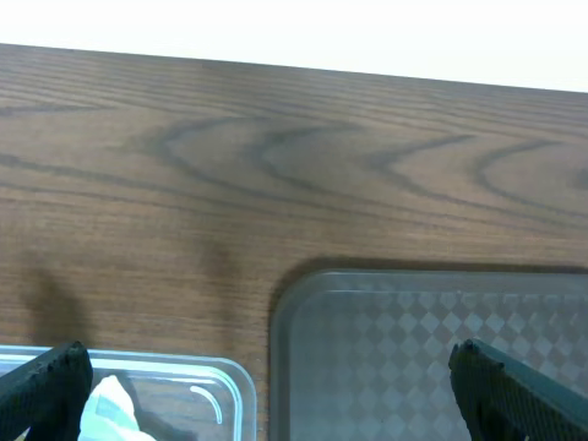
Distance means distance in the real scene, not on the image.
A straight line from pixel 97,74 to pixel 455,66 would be 13.4 inches long.
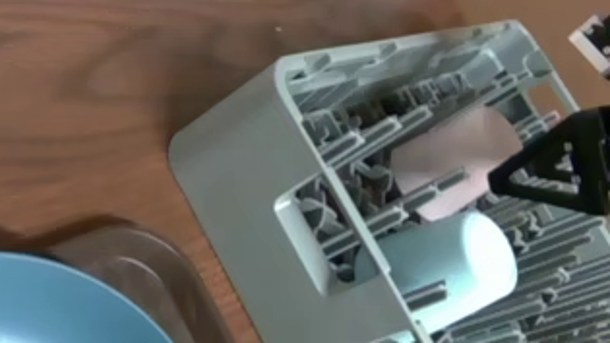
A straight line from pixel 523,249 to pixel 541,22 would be 14.6 inches long.
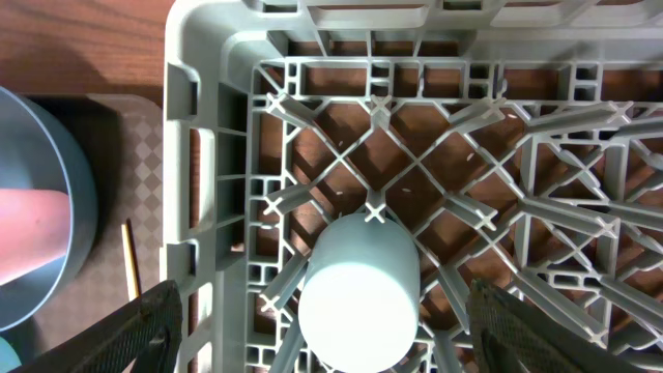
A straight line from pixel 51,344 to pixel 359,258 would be 13.1 inches long.
